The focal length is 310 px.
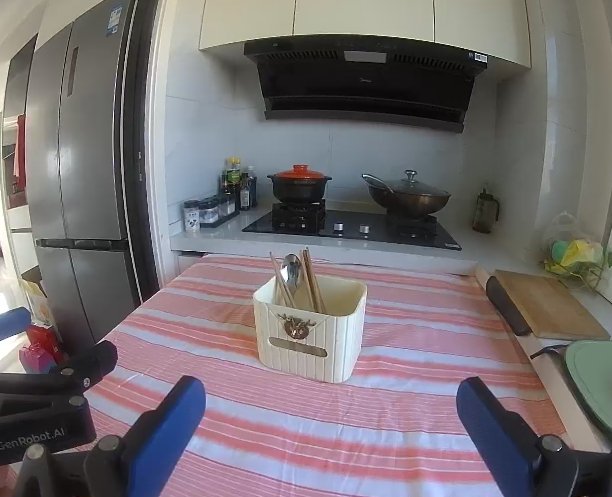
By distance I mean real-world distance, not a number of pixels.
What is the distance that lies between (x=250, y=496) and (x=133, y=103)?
1.070 m

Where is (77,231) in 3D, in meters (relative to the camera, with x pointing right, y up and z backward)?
(-0.991, 0.111, -1.054)

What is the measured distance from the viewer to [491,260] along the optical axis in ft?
2.774

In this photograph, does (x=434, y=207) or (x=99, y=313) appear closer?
(x=434, y=207)

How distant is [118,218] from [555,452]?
3.990 ft

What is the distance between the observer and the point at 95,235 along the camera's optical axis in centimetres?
103.2

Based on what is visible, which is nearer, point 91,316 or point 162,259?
point 162,259

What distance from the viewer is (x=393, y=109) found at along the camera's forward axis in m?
1.182

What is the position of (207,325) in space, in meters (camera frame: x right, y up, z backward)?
(-0.204, -0.153, -0.593)

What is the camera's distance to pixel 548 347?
0.397 metres

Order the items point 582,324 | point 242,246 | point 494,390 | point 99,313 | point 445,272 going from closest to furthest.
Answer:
point 494,390 → point 582,324 → point 445,272 → point 242,246 → point 99,313

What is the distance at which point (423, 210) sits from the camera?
1028mm

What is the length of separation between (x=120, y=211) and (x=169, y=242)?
0.755 ft

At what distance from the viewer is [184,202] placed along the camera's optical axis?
1035 millimetres

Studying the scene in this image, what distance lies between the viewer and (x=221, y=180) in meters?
1.367

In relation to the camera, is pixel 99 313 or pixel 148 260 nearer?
pixel 148 260

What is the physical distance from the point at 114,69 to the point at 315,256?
39.77 inches

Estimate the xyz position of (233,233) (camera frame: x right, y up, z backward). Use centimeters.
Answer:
(-25.4, 5.7, -105.4)

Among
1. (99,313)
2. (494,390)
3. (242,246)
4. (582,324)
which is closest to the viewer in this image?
(494,390)

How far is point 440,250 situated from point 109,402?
0.959 m

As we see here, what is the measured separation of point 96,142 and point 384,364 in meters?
1.187

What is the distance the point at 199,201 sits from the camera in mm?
1109

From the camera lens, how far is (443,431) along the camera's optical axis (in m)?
0.334
